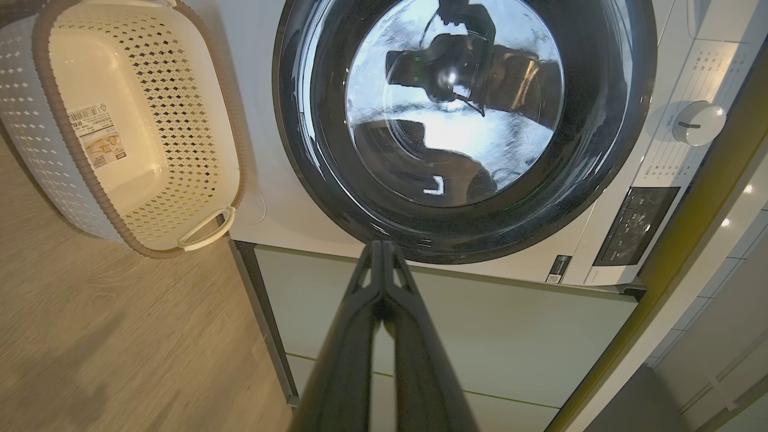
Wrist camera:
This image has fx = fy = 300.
**Question:** To swap the places of the round knob at pixel (696, 123) and the door at pixel (311, 149), which way in the image must the round knob at pixel (696, 123) move, left or right?
Options: left | right
**Answer:** left

**Question:** From the camera's perspective, is 'to the left of the door at pixel (311, 149)' a wrong description of where the round knob at pixel (696, 123) is?
Options: no | yes
**Answer:** yes

**Question:** Scanning the photo bottom row first and moving up, which gets encountered later, the dark control panel at pixel (636, 224) or the round knob at pixel (696, 123)?
Options: the dark control panel | the round knob
**Answer:** the round knob

**Question:** If the photo were flipped upside down, which of the dark control panel at pixel (636, 224) or the door at pixel (311, 149) would end up nearer the bottom edge?
Options: the dark control panel | the door
**Answer:** the door

